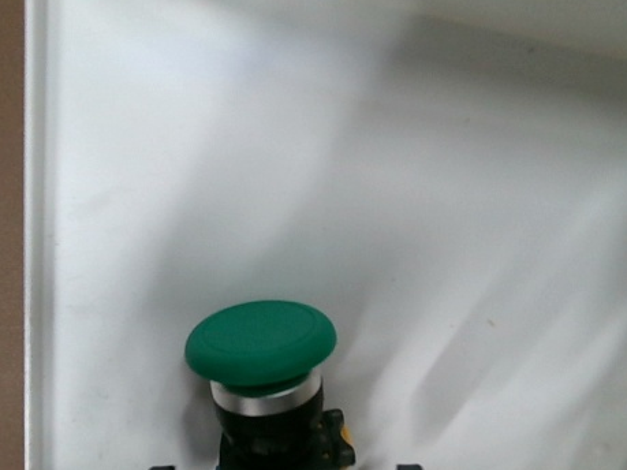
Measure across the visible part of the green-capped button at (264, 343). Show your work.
True size ≈ 4.1 cm
Opposite edges: (185, 355), (335, 334)
Apparent size = sqrt((335 - 185)^2 + (355 - 334)^2) = 151 px
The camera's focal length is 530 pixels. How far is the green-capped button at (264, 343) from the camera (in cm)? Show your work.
Distance = focal length * true size / apparent size = 530 * 4.1 / 151 = 14.4 cm
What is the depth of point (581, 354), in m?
0.183
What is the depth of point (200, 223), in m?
0.152
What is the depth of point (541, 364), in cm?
18.4
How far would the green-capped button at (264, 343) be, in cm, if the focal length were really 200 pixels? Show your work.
Distance = focal length * true size / apparent size = 200 * 4.1 / 151 = 5.4 cm
